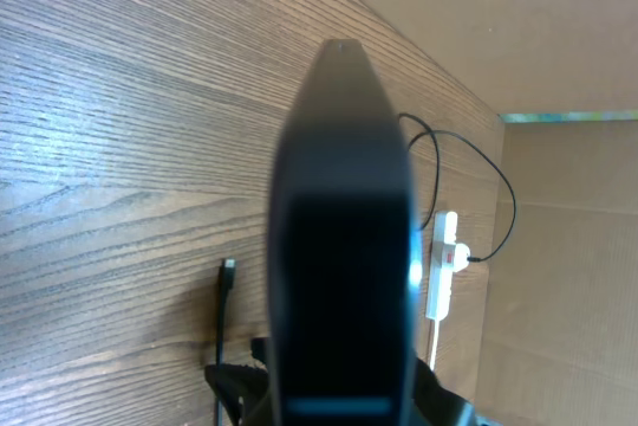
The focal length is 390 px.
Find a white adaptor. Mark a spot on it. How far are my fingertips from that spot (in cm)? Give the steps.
Where the fingertips would meet: pixel (339, 349), depth ≈ 9.5 cm
White adaptor: pixel (451, 253), depth ≈ 68.8 cm
Forward = object depth - fingertip depth = 68.8 - 9.5 = 59.3 cm
Right of the fingertips ≈ 19.5 cm
Down from the fingertips ≈ 3.8 cm
Total distance = √(forward² + right² + down²) = √(59.3² + 19.5² + 3.8²) = 62.5 cm
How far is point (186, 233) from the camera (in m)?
0.321
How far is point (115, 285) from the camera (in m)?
0.280
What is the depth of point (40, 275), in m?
0.243
